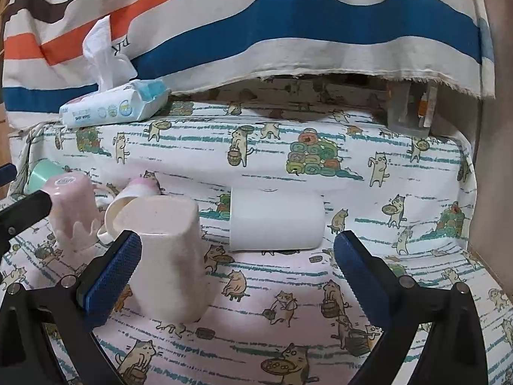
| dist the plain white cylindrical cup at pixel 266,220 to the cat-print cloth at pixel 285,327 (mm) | 117 |
